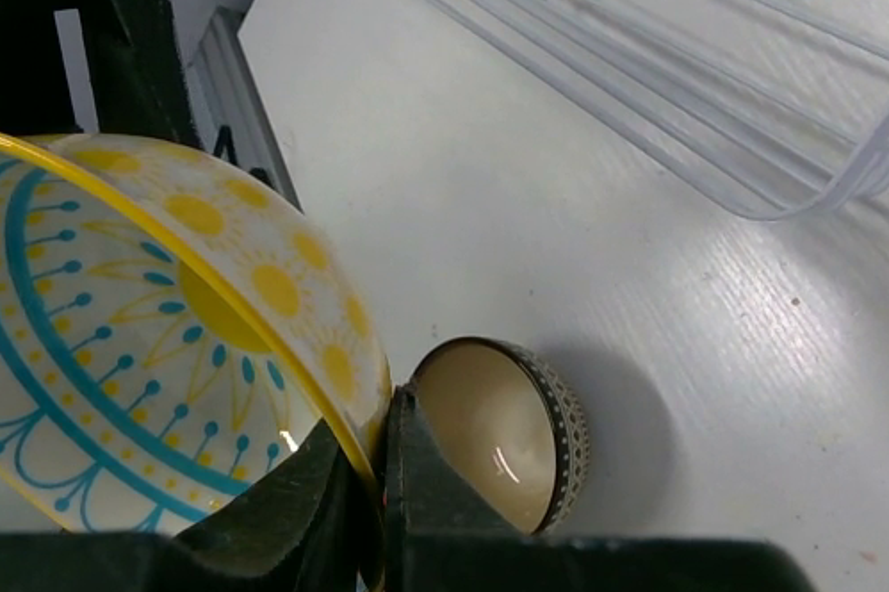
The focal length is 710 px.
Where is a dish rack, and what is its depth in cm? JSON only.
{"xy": [768, 41], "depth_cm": 29.9}
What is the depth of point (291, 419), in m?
0.178
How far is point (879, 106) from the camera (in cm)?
26.8
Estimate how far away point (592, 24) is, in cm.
36.8
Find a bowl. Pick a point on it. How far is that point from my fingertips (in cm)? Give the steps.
Where the fingertips would meet: at (378, 407), depth ≈ 14.9 cm
Bowl: at (506, 421), depth ≈ 40.0 cm
Ahead = object depth - fingertip depth = 40.0 - 14.9 = 25.1 cm
Right of the fingertips ≈ 6.4 cm
Down from the fingertips ≈ 3.9 cm
Total distance = sqrt(ahead^2 + right^2 + down^2) = sqrt(25.1^2 + 6.4^2 + 3.9^2) = 26.2 cm
